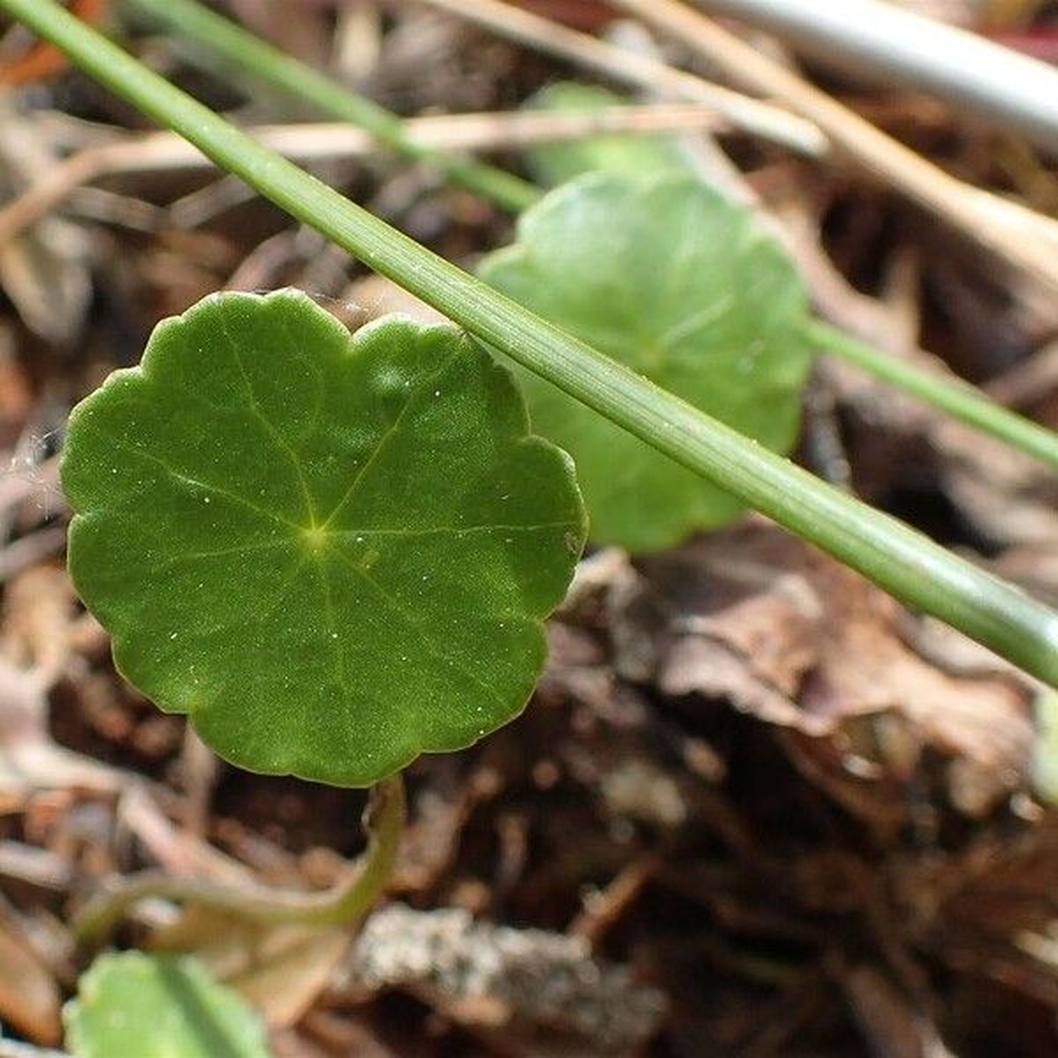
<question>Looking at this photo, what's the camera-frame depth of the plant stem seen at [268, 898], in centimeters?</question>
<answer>~10 centimeters</answer>
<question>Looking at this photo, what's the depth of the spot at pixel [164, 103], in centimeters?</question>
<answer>~9 centimeters</answer>
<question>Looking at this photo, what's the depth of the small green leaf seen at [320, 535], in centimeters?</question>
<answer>~8 centimeters</answer>
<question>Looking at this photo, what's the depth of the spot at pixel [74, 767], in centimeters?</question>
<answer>~11 centimeters</answer>
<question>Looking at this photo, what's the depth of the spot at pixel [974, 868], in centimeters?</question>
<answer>~11 centimeters</answer>
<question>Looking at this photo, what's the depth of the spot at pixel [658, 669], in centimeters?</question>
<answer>~11 centimeters</answer>
